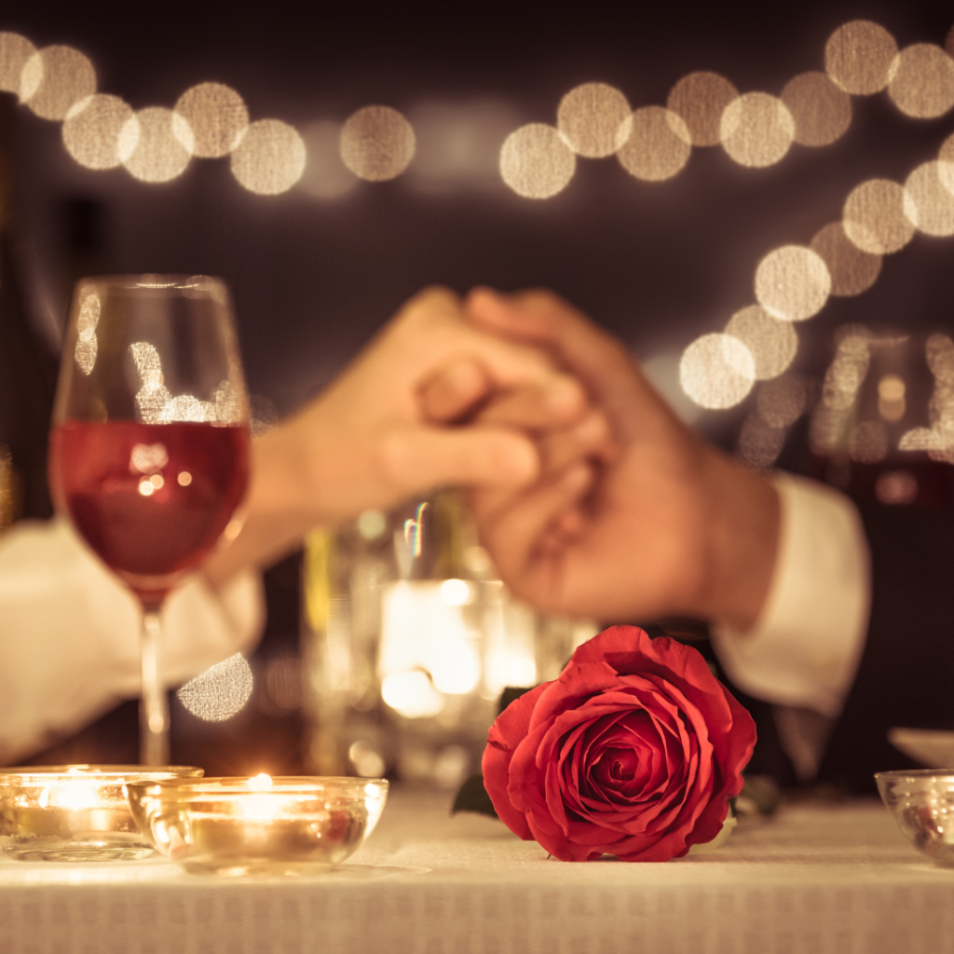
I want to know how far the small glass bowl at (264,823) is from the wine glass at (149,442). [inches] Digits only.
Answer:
11.0
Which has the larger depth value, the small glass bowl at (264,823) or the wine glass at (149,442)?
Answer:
wine glass
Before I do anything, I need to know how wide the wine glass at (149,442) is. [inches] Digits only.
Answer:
3.3
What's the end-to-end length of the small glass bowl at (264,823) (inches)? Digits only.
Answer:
2.7
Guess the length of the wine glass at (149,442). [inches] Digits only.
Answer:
8.0
